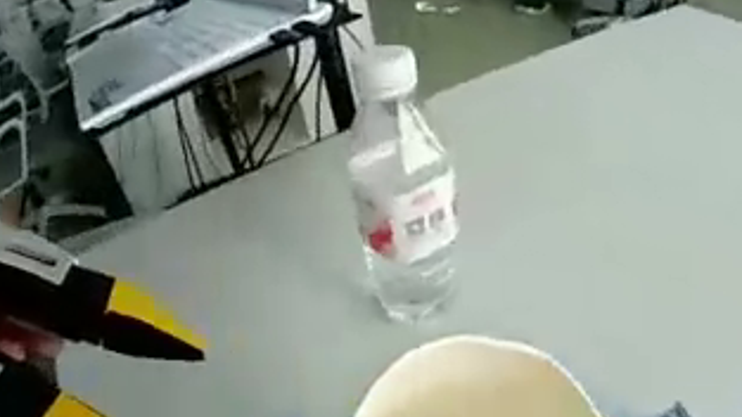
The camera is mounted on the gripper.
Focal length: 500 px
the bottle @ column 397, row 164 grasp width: 5.2 centimetres
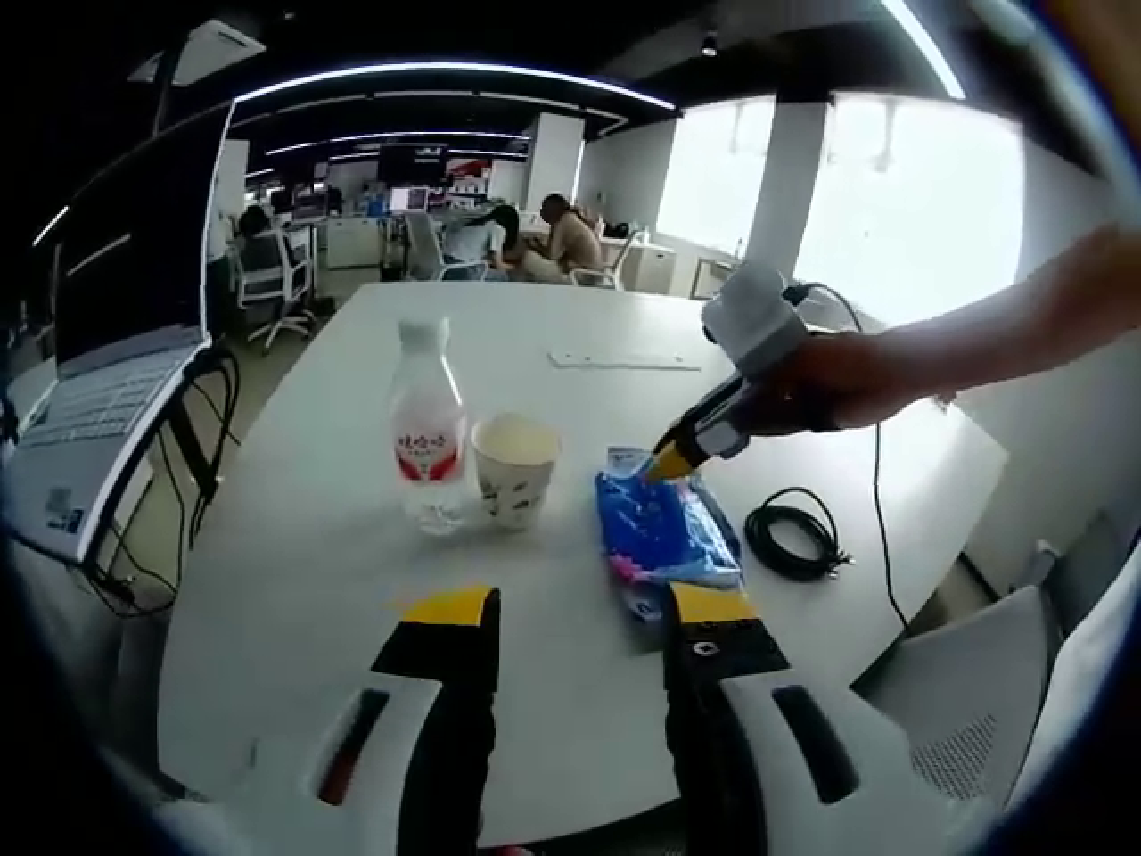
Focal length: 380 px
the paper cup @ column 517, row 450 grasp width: 5.6 centimetres
